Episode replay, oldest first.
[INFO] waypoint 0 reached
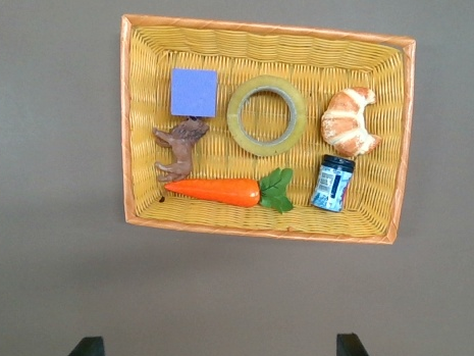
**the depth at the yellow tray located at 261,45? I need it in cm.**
55.2 centimetres

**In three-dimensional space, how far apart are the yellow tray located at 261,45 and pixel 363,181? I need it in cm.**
25.2 centimetres

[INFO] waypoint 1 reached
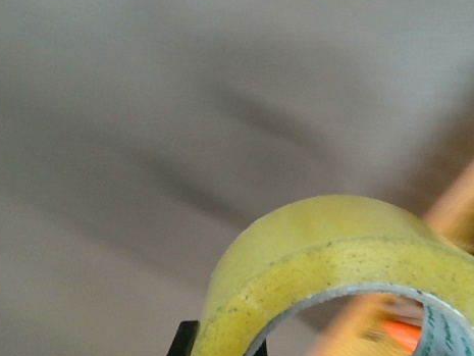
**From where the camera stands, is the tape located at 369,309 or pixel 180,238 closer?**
The tape located at 369,309

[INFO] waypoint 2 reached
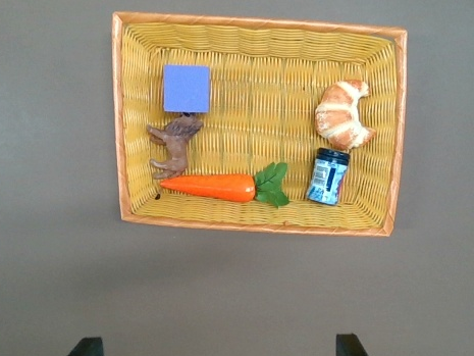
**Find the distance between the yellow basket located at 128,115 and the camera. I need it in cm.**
55.4 centimetres

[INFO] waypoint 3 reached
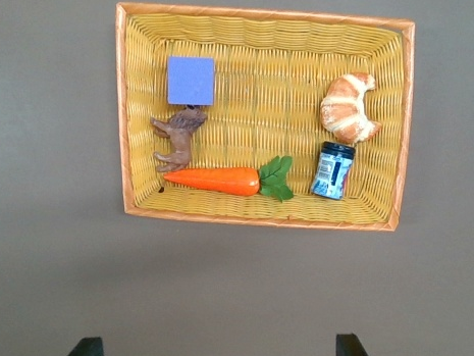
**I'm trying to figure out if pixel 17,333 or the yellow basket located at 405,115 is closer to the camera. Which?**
The yellow basket located at 405,115

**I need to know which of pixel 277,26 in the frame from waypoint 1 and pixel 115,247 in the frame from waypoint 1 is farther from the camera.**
Pixel 115,247 in the frame from waypoint 1

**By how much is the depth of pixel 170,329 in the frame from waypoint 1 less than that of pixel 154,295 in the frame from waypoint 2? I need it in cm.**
20.3 centimetres

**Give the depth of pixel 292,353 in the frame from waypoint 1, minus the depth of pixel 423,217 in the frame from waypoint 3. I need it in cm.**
-21.1 centimetres

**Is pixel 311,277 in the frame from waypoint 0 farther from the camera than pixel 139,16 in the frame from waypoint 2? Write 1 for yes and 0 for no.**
1

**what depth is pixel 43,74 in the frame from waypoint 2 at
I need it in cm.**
59.9 centimetres

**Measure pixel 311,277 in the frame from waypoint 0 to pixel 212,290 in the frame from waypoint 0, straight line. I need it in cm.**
16.0 centimetres

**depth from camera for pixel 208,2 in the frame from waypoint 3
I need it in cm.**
57.7 centimetres

